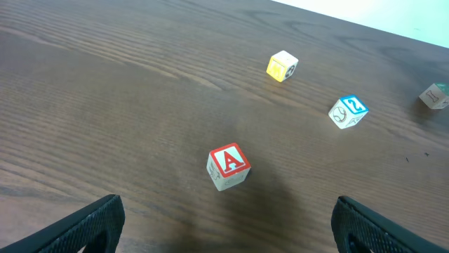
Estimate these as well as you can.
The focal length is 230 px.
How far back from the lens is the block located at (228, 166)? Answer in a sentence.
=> The depth is 206 millimeters.
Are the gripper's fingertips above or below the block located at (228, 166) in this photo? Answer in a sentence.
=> The gripper's fingertips appear below the block located at (228, 166) in the photo.
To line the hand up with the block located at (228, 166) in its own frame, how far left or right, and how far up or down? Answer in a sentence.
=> Move the gripper 3 millimeters to the right and 50 millimeters down.
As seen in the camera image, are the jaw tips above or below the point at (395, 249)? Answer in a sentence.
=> The jaw tips appear above the point at (395, 249) in the camera image.
